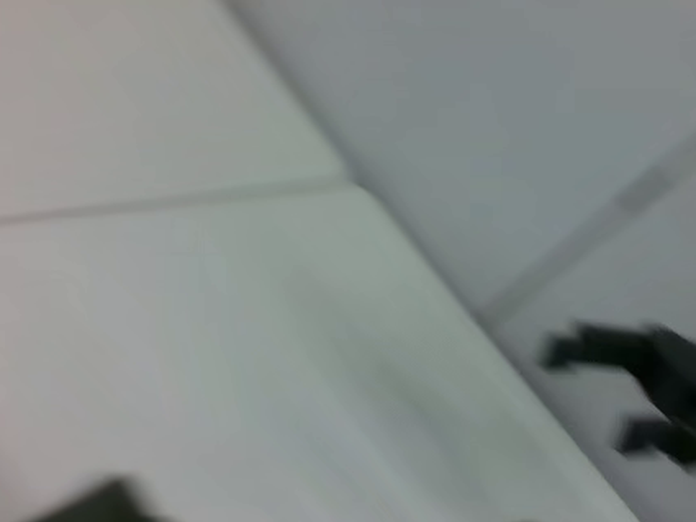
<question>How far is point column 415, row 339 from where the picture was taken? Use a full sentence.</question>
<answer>Measured from the camera, point column 415, row 339 is 77.1 cm away.</answer>
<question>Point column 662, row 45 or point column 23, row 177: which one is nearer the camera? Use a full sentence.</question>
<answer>Comparing how far point column 662, row 45 and point column 23, row 177 are from the camera, the nearer is point column 23, row 177.</answer>
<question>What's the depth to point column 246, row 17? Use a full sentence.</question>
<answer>Measured from the camera, point column 246, row 17 is 93.1 cm away.</answer>
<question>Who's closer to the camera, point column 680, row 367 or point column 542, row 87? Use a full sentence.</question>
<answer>Of point column 680, row 367 and point column 542, row 87, the one in front from the camera's view is point column 680, row 367.</answer>
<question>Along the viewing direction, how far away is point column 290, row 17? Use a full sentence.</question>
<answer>Looking through the camera, point column 290, row 17 is about 90.9 cm away.</answer>
